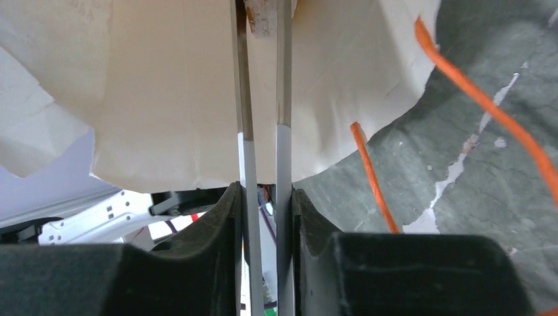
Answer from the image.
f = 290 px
Q1. Could you tell me how far apart the surface at [525, 81] and the surface at [370, 51] really are? In cm, please. A rough figure will do. Don't use digits.
A1. Seven centimetres.

Q2. The surface at [156, 229] — depth? In cm, please. A rough figure will do. Don't use digits.
A2. One hundred five centimetres.

Q3. For this image, determine the depth of the surface at [195, 179]. In cm, please. A rough figure will do. Don't use digits.
A3. Nineteen centimetres.

Q4. Could you estimate how far the surface at [370, 51] is from the camera? In cm, please. A rough figure will do. Don't use digits.
A4. Fifteen centimetres.

Q5. The surface at [528, 128] — depth? In cm, please. A rough figure will do. Don't use digits.
A5. Ten centimetres.

Q6. How far off is the surface at [398, 100] from whoever took this picture? In cm, please. A rough figure will do. Don't use digits.
A6. Fifteen centimetres.

Q7. How far are the surface at [528, 128] and the surface at [398, 100] from each other? In cm, please. A rough figure will do. Don't use digits.
A7. Six centimetres.

